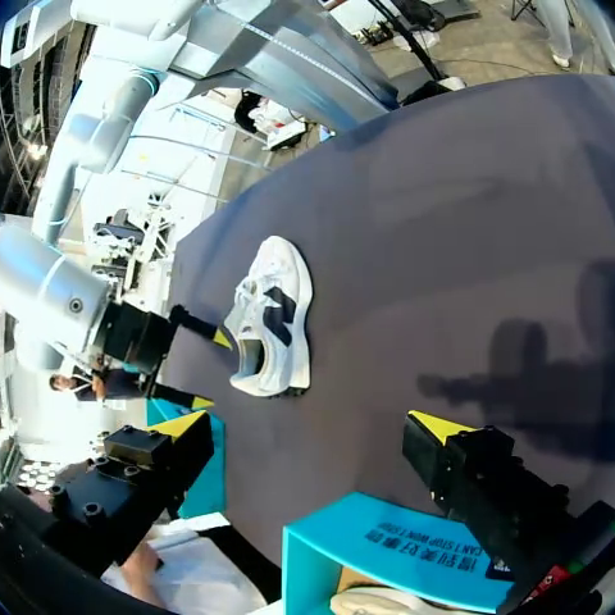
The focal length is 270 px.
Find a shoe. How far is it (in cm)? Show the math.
Pixel: (264, 320)
Edges: (228, 315), (305, 317)
Apparent span = sqrt((305 - 228)^2 + (317 - 315)^2) = 77 px
Actual span ≈ 13.0 cm
Distance = focal length * actual span / apparent span = 270 * 13.0 / 77 = 45.6 cm
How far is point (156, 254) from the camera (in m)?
4.069
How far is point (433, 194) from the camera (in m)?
0.324
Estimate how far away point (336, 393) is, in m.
0.404
